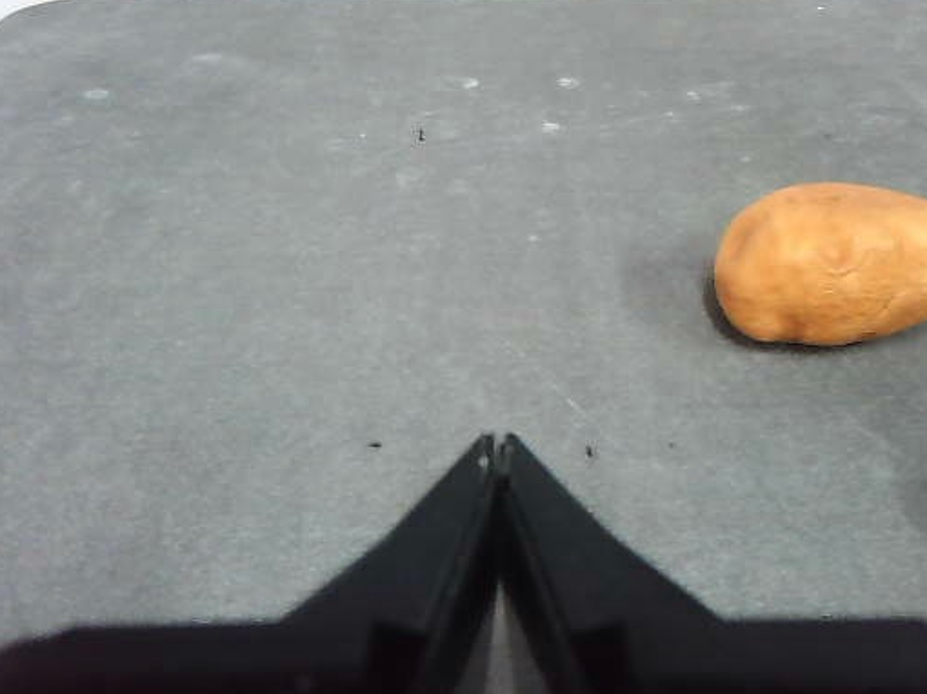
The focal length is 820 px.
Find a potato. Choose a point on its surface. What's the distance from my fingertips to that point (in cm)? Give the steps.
Where the fingertips would meet: at (496, 462), depth ~ 13.3 cm
Potato: at (824, 262), depth ~ 28.8 cm
Ahead = object depth - fingertip depth = 28.8 - 13.3 = 15.5 cm
Right of the fingertips ~ 11.4 cm
Down from the fingertips ~ -3.8 cm
Distance = sqrt(ahead**2 + right**2 + down**2) = sqrt(15.5**2 + 11.4**2 + (-3.8)**2) = 19.6 cm
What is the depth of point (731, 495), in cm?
26.3
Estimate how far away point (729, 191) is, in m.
0.425
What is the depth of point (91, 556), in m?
0.245
